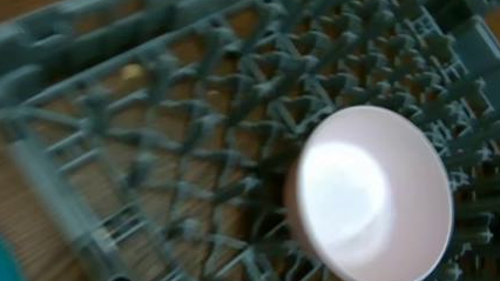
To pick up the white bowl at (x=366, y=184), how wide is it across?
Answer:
roughly 0.116 metres
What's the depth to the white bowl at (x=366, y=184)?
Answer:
roughly 0.260 metres
